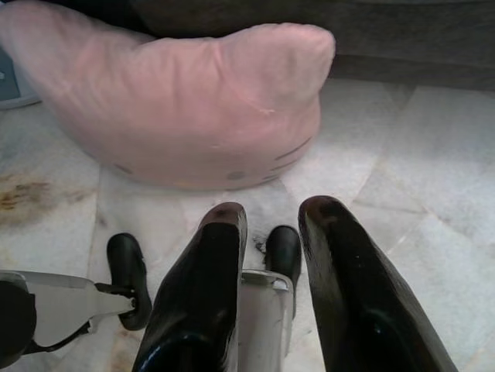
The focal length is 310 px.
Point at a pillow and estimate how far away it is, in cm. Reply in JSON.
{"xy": [177, 101], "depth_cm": 37.7}
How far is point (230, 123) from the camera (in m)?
0.395
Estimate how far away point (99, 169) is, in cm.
68.0
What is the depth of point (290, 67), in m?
0.352
